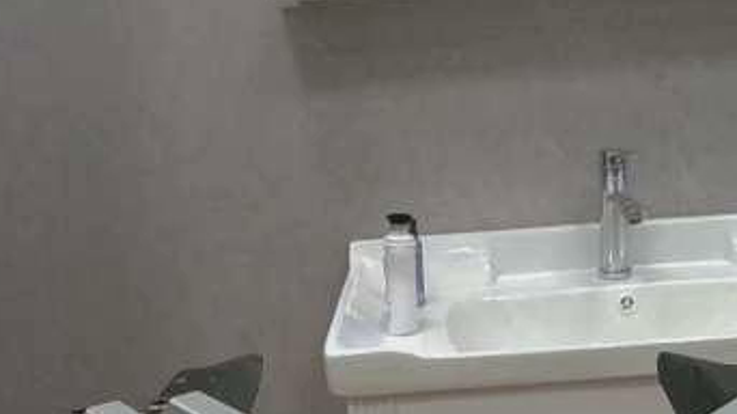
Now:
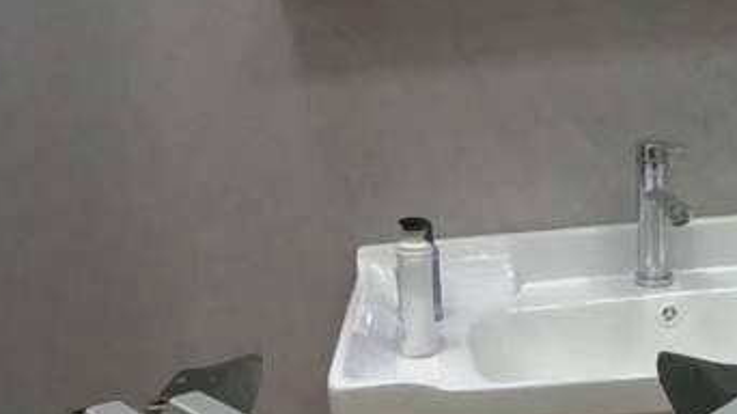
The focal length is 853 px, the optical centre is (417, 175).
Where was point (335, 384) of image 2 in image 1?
[329, 353]
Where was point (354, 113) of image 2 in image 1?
[348, 121]
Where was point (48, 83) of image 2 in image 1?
[74, 91]
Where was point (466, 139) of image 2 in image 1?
[448, 146]
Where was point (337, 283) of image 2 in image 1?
[331, 273]
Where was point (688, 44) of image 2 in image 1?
[647, 63]
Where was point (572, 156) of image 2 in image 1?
[543, 162]
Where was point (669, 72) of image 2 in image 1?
[630, 88]
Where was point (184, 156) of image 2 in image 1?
[195, 158]
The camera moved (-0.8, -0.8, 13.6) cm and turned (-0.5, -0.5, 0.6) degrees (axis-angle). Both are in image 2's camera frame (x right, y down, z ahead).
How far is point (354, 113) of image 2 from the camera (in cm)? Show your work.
Match in image 1: (348, 121)
Lens distortion: small
Without the rotation = (348, 121) rotated by (0.5, 0.5, -0.6) degrees = (355, 114)
Parallax in x = 355 - 354 = 1 px, too small to triangulate
Estimated depth ~ 115.8 cm
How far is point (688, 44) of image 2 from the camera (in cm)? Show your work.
Match in image 1: (647, 63)
Lens distortion: small
Without the rotation = (647, 63) rotated by (0.5, 0.5, -0.6) degrees = (654, 53)
Parallax in x = 654 - 688 = -34 px
Pixels from centre = 654 - 417 = 237 px
Depth = (focal length * move right - pixels from centre * move ahead) / parallax = (853 * (-0.8) - 237 * 13.6) / (-34) = (-682.4 - 3223.2) / (-34) = -3905.6 / (-34) = 114.9 cm
